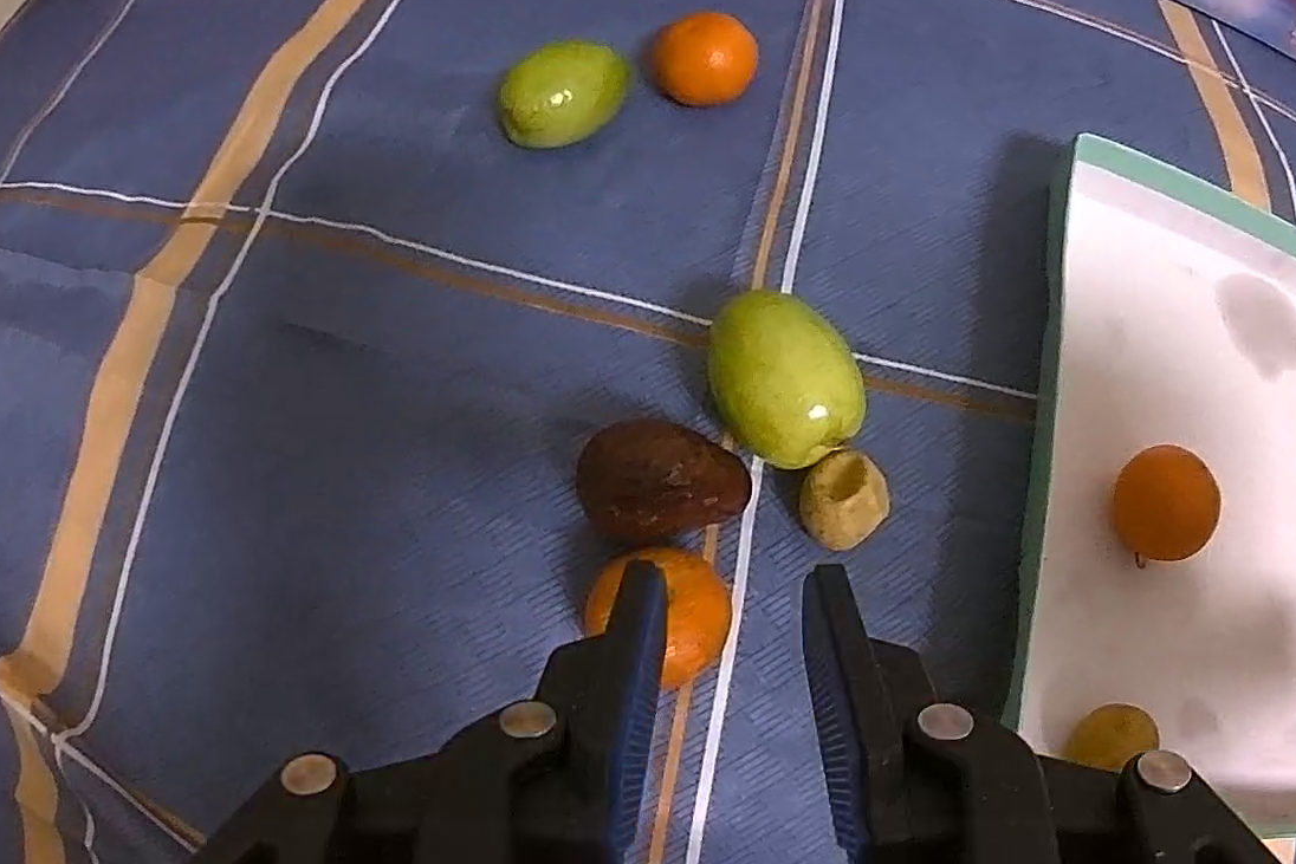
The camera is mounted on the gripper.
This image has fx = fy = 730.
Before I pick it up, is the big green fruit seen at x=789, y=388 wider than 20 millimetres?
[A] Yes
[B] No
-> A
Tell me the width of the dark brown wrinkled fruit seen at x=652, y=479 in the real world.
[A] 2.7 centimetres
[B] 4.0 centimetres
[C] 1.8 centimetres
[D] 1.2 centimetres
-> B
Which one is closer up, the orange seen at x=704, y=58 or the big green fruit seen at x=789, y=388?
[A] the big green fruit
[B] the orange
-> A
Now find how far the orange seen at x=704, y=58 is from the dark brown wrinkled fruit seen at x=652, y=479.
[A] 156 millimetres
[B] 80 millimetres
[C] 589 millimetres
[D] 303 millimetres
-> A
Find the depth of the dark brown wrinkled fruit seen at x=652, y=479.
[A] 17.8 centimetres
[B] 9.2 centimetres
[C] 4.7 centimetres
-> A
